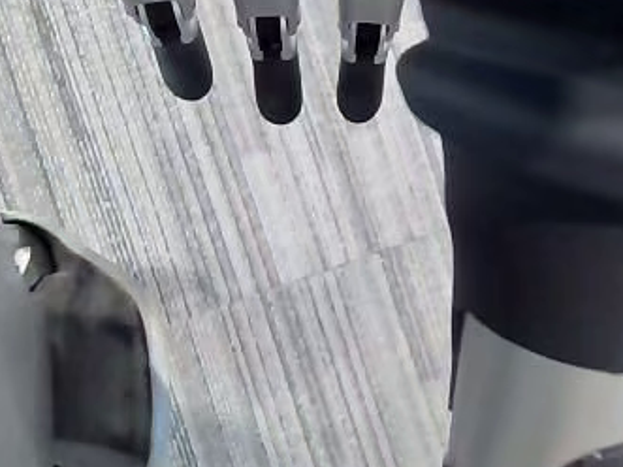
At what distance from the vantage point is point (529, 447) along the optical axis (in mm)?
86

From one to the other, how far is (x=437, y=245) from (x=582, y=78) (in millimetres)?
440

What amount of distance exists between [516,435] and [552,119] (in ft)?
0.17

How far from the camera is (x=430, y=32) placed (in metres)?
0.07

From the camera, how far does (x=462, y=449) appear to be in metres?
0.10

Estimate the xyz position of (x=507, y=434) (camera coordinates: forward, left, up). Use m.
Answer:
(0.087, -0.030, -0.031)

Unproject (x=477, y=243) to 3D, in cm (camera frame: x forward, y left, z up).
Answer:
(7.1, -2.1, -0.1)

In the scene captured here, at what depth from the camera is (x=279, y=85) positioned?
0.553 feet

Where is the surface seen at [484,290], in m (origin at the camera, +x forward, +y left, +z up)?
(0.074, -0.023, -0.008)

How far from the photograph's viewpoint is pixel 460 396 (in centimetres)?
9.3

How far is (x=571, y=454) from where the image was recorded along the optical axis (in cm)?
8.5

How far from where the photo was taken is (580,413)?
78 millimetres

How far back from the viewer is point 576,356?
72 mm

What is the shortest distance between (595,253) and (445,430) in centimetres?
43.7

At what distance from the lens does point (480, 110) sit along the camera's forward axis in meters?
0.06
